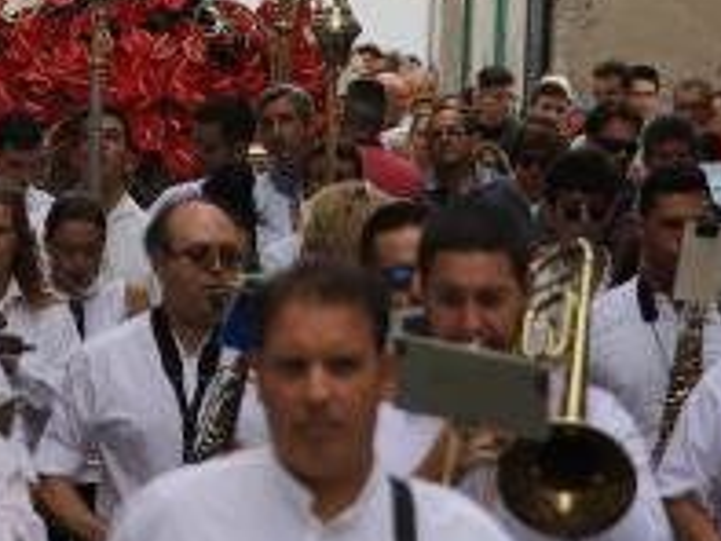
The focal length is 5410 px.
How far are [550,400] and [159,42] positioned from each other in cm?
1374

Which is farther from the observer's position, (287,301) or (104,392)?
(104,392)

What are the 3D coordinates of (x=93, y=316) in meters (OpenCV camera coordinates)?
(-0.68, 0.12, 13.88)

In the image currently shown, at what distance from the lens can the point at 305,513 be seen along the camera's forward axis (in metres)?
7.10

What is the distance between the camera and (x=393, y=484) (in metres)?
7.17

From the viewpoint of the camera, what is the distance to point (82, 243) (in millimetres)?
13821

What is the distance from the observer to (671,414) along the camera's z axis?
12255 mm

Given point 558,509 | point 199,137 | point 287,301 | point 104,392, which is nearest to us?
point 287,301

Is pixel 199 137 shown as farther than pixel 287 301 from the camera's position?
Yes

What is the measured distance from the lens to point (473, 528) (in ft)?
23.5

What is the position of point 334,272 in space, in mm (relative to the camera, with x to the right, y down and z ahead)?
(-34, 2, 7292)

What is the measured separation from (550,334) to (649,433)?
1.91m

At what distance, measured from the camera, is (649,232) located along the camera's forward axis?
13.4 meters

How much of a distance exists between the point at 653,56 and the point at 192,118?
665 inches

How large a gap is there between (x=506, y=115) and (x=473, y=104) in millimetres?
442

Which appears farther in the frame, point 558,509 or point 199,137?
point 199,137

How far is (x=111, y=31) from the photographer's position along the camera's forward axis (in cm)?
2252

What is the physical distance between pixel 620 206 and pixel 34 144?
106 inches

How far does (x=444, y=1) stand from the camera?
56.0 meters

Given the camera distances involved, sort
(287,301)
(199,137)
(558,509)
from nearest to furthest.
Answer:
(287,301)
(558,509)
(199,137)

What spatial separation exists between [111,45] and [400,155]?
1.35 metres

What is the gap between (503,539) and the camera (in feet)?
23.6

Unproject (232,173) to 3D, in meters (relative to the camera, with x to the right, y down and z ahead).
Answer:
(-0.42, -0.32, 17.75)
